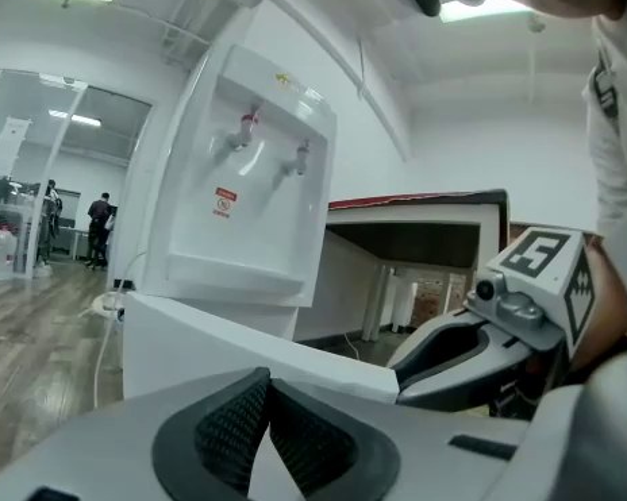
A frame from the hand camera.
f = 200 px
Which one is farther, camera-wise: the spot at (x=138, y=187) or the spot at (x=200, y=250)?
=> the spot at (x=138, y=187)
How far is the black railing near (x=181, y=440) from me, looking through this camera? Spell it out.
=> not in frame
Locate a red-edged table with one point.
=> (x=416, y=205)
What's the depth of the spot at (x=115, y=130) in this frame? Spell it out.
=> ninety-six inches
